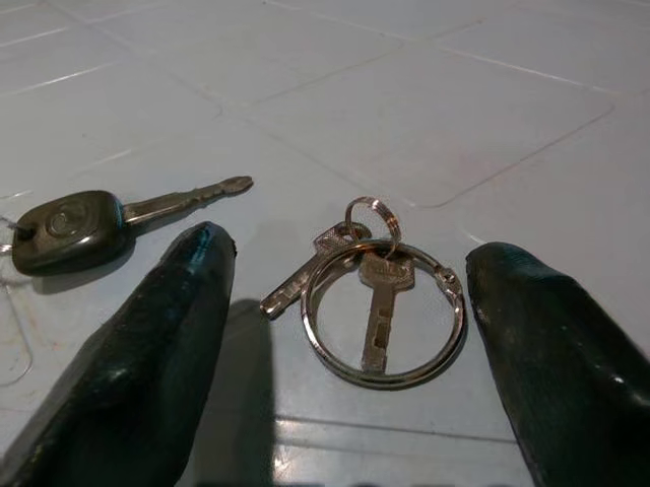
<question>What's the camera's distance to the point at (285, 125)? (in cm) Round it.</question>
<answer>19 cm.</answer>
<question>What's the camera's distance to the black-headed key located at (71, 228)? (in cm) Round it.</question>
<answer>13 cm.</answer>
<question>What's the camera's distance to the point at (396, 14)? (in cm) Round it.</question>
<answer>29 cm.</answer>
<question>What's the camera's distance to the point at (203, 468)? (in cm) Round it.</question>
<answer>9 cm.</answer>
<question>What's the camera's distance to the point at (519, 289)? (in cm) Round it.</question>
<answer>8 cm.</answer>
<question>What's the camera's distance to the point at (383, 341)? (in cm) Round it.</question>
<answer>11 cm.</answer>
